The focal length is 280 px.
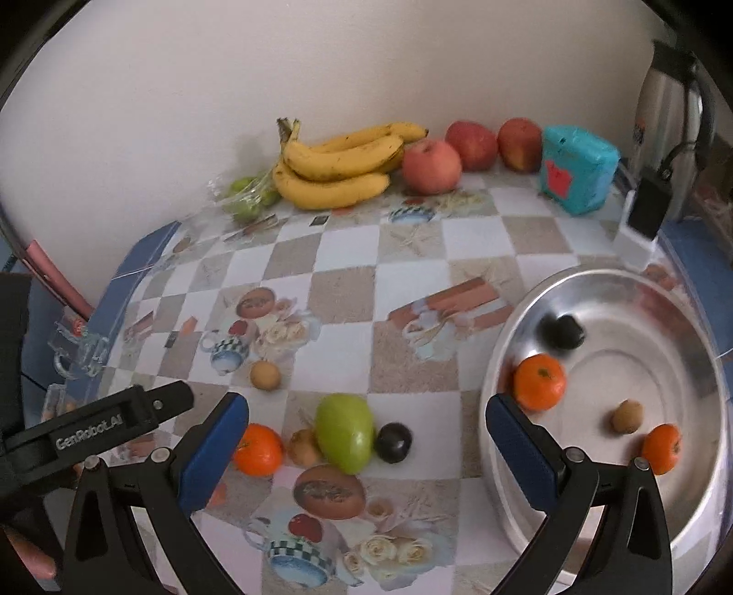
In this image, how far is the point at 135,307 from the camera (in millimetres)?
365

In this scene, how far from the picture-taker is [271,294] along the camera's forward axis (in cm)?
28.8

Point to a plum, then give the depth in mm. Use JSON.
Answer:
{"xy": [561, 332], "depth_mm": 168}

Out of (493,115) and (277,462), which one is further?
(493,115)

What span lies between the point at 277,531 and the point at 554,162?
43.4cm

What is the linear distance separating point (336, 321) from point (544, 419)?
0.185m

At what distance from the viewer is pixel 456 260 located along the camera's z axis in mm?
247

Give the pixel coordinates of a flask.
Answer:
(660,101)

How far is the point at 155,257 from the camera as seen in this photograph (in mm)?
458

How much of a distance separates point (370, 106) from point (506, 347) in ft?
1.302

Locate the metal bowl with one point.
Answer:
[642, 343]

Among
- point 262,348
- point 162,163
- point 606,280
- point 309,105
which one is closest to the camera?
point 606,280

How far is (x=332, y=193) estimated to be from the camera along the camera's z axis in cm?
32.7

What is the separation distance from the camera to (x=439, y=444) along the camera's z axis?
16.8 centimetres

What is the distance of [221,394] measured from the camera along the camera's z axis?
23.4 centimetres

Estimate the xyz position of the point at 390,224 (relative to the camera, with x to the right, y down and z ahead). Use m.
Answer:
(0.028, -0.099, 0.297)

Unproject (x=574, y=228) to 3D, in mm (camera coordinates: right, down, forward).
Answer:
(229, -95, 235)

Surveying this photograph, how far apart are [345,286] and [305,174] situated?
0.180m

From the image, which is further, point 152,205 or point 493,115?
point 152,205

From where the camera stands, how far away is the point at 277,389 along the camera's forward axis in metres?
0.224

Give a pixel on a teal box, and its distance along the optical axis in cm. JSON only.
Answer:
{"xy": [577, 170], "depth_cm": 20.1}

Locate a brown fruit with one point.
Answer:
[626, 415]
